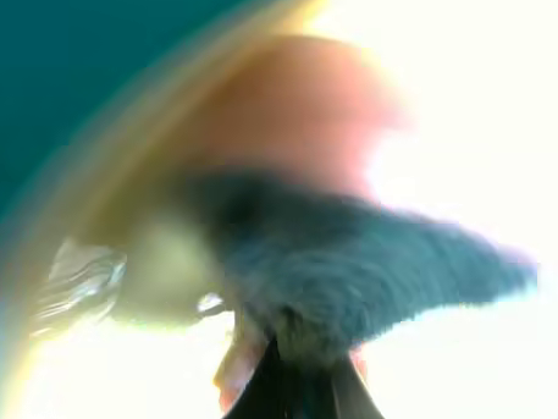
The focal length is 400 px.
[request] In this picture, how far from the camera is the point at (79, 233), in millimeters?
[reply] 82 millimeters.
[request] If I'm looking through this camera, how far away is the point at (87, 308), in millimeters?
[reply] 90 millimeters.
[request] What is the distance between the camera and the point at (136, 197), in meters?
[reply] 0.082 meters.
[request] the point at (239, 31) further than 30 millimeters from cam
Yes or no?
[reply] Yes.
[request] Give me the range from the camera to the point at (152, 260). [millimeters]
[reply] 89 millimeters.
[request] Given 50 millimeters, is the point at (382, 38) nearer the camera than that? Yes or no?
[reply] No.
